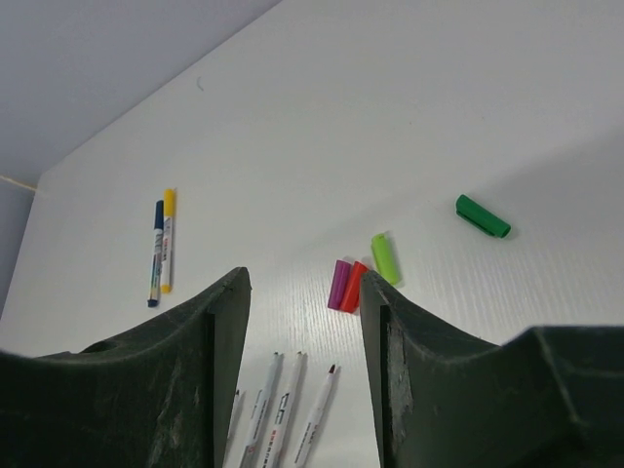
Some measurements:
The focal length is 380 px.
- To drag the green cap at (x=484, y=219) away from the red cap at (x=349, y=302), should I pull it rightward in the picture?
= yes
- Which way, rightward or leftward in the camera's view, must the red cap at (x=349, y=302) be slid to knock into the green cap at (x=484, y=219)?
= rightward
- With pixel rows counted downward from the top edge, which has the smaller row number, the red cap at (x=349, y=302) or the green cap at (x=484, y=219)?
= the green cap
